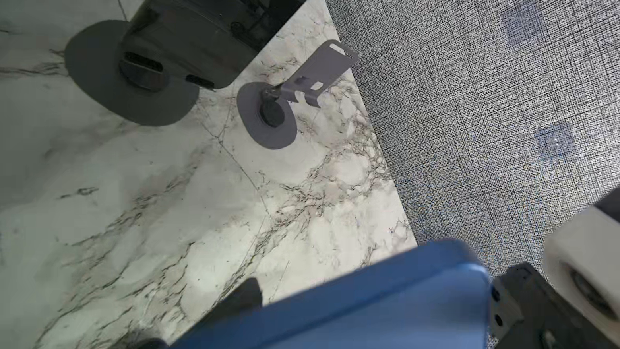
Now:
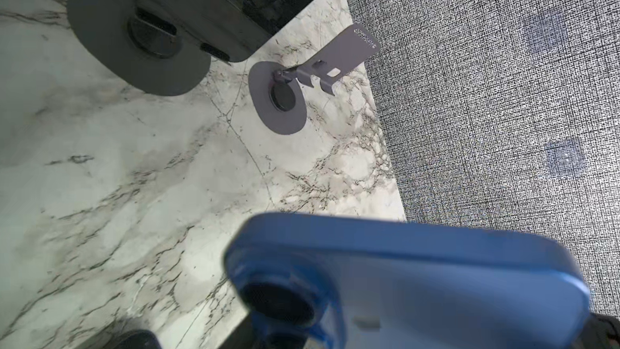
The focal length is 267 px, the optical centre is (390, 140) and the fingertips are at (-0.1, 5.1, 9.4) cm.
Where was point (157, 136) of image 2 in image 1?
[154, 163]
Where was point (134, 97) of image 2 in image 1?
[131, 130]
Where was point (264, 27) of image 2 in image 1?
[253, 47]
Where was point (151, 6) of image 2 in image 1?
[141, 43]
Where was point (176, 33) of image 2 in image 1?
[163, 69]
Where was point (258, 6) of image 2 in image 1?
[247, 27]
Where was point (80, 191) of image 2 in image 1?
[89, 219]
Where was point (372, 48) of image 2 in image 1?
[351, 60]
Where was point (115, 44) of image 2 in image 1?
[109, 84]
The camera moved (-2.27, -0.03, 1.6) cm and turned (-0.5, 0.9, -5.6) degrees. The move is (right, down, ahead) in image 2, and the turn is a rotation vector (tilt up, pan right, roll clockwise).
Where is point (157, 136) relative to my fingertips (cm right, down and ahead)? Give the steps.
Match in image 1: (154, 163)
Lens distortion: small, but non-square pixels can throw off triangulation
Depth: about 19.4 cm
Right of the camera: about -17.1 cm
Down from the camera: about -0.3 cm
Offset = (right, down, depth) - fingertips = (-17.1, -0.3, 19.4) - (-0.1, 5.1, 9.4) = (-17.0, -5.4, 10.0) cm
Between the fingers? no
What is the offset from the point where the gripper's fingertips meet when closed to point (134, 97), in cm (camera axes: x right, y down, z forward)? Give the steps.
Match in image 1: (131, 130)
Lens distortion: small
Without the rotation = (131, 130) rotated by (0.5, -0.9, 5.6) degrees = (125, 102)
Parallax in x = 125 - 134 = -9 px, too small to triangulate
Depth: about 18.7 cm
Right of the camera = (x - centre x) * depth / focal length = (134 - 390) * 18.7 / 267 = -17.9 cm
Down from the camera = (y - centre y) * depth / focal length = (97 - 140) * 18.7 / 267 = -3.0 cm
Offset = (right, down, depth) - fingertips = (-17.9, -3.0, 18.7) - (-0.1, 5.1, 9.4) = (-17.8, -8.1, 9.3) cm
Between the fingers? no
